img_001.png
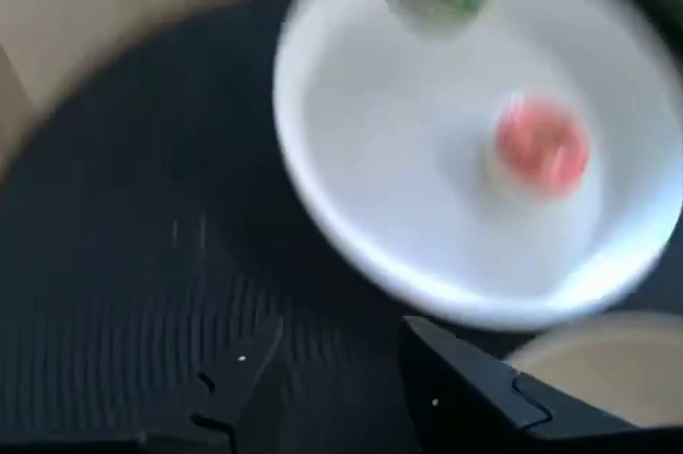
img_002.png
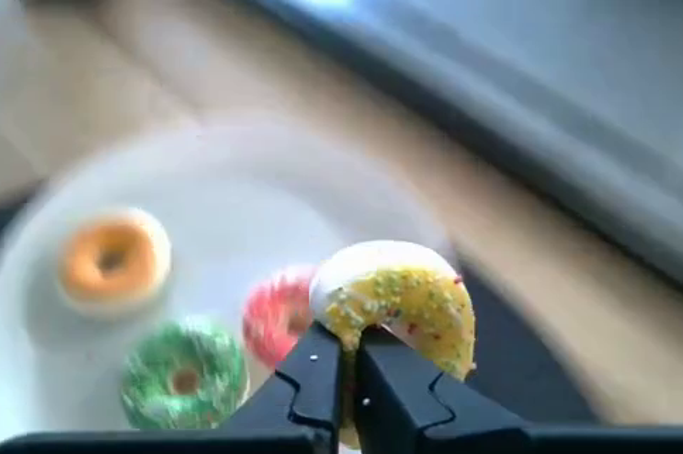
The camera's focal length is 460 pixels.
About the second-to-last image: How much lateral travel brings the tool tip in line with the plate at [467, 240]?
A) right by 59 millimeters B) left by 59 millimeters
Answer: A)
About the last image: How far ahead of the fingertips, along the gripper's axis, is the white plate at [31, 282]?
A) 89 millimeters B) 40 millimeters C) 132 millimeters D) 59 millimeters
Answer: A)
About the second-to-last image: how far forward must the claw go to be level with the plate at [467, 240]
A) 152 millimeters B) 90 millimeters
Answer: B)
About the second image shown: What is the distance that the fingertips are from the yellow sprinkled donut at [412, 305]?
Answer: 19 millimeters
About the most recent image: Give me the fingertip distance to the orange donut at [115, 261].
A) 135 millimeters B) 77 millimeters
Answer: A)
